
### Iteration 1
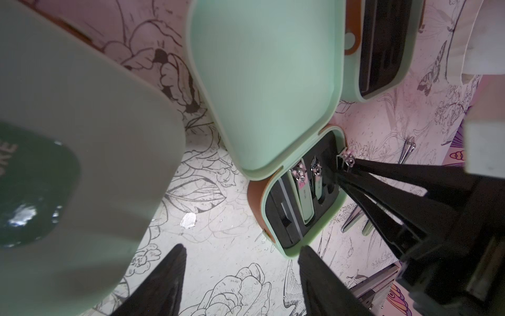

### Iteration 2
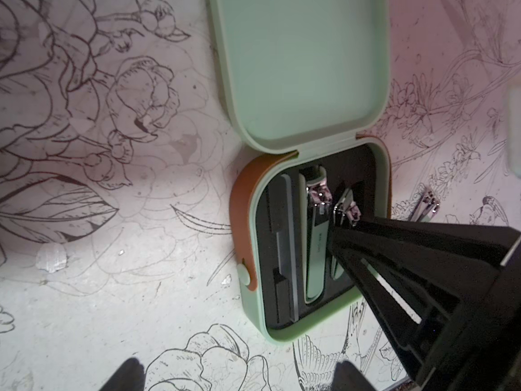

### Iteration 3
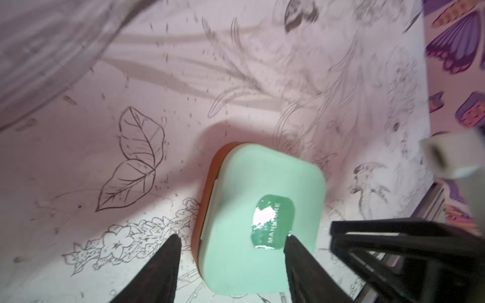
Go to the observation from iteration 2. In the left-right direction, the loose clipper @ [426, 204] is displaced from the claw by 159 mm to the right.
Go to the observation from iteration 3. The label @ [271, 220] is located 53 mm from the end effector's fingertips.
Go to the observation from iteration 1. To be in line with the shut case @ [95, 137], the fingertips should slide 55 mm to the left.
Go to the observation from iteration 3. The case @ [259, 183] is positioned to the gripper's right.
